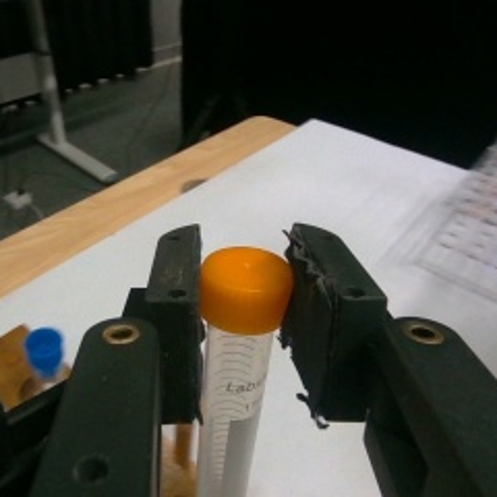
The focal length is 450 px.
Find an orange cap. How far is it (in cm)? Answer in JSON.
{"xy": [245, 286], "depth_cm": 8.4}
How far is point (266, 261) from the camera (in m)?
0.091
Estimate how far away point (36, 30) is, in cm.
158.4
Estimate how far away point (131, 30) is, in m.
2.486
